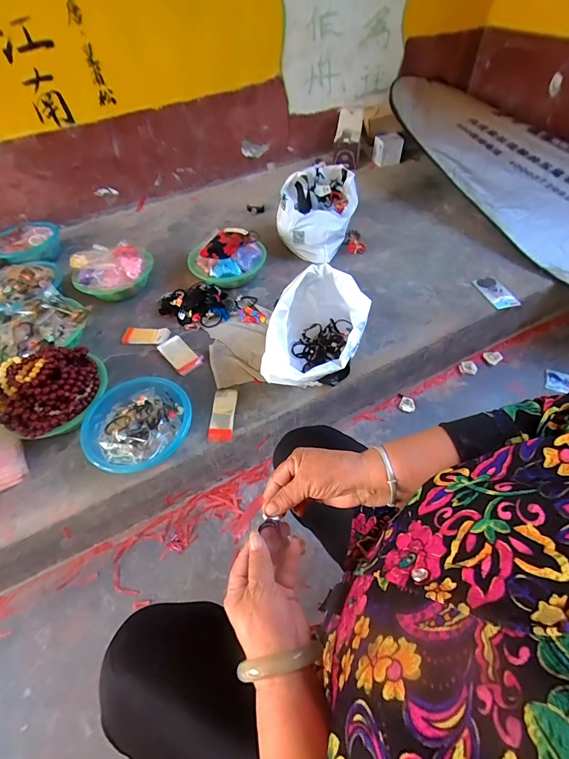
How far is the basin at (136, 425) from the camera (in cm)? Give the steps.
Endpoints: (80, 426), (190, 426)
Actual span ~ 24.4 cm
Span in the image = 190 - 80 = 110 px
Focal length ~ 350 px
Depth = focal length * actual span / span in the image = 350 * 24.4 / 110 = 77.6 cm
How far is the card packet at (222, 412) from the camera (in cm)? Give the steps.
Endpoints: (226, 389), (219, 442)
Actual span ~ 12.4 cm
Span in the image = sqrt((226 - 219)**2 + (442 - 389)**2) = 53 px
Depth = focal length * actual span / span in the image = 350 * 12.4 / 53 = 81.9 cm
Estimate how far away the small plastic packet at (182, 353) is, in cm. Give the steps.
Endpoints: (167, 340), (194, 369)
Actual span ~ 10.8 cm
Span in the image = sqrt((194 - 167)**2 + (369 - 340)**2) = 40 px
Depth = focal length * actual span / span in the image = 350 * 10.8 / 40 = 94.5 cm
